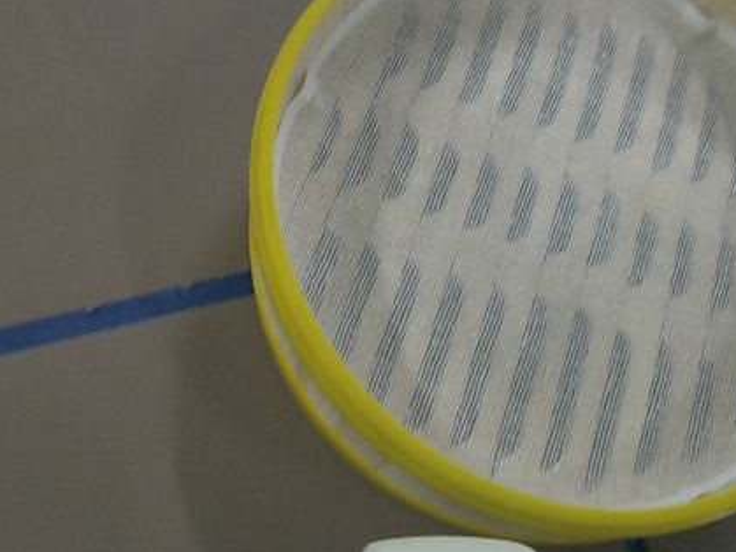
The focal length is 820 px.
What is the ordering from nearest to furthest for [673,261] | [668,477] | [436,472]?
[436,472]
[668,477]
[673,261]

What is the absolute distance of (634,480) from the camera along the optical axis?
262 millimetres

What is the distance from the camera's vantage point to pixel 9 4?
33.2 centimetres

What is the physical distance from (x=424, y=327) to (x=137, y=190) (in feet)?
0.405

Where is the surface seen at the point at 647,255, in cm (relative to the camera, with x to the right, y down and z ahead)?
(10.2, -0.7, 29.5)

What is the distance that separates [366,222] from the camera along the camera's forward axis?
0.286m

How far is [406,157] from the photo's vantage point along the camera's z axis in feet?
0.974

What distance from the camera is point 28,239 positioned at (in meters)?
0.302

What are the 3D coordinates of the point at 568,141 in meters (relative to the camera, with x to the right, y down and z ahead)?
(0.076, -0.051, 0.309)

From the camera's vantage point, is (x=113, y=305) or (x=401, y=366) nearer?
(x=401, y=366)

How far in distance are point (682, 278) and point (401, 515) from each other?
13.2 cm

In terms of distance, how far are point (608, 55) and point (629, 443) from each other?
6.08 inches

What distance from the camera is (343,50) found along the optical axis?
0.298m

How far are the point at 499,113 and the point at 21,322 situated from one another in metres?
0.190

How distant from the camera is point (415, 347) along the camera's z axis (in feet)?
0.890

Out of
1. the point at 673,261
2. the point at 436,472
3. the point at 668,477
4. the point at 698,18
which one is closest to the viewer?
the point at 436,472

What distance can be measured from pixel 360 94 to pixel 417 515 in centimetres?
15.3

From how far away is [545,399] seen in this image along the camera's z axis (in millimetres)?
270

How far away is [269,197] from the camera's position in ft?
0.806

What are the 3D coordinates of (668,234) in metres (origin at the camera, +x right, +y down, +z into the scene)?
(0.111, -0.015, 0.299)

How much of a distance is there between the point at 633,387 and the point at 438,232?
85 millimetres

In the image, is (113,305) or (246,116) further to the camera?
(246,116)
